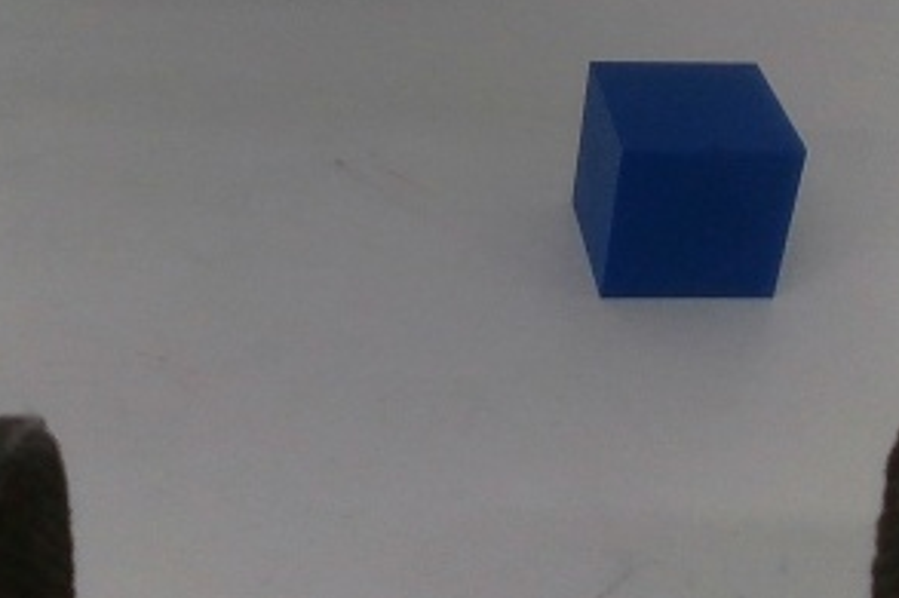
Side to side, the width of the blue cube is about 6.5 cm.
